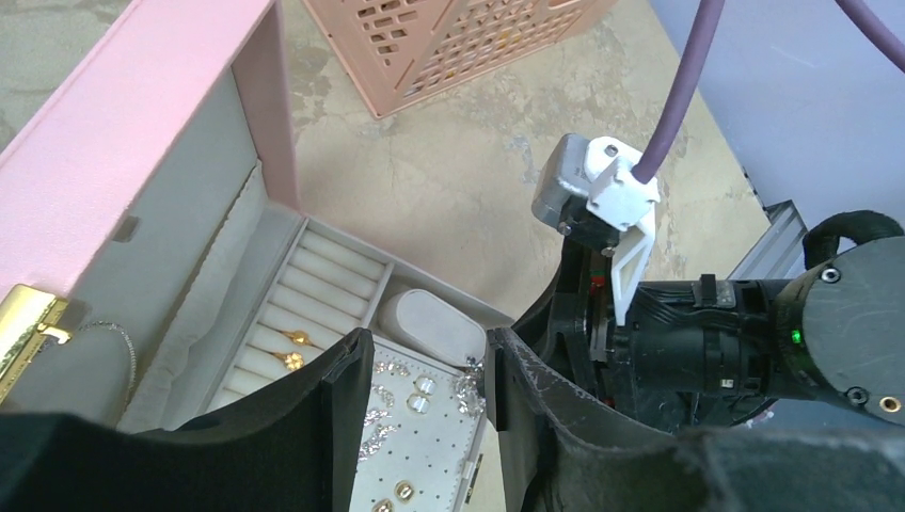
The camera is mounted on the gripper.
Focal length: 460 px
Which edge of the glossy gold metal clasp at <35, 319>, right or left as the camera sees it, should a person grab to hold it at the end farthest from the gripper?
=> Left
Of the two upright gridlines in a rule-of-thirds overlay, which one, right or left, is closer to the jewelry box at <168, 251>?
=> Left
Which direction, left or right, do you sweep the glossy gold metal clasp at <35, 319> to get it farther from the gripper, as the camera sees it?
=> Left
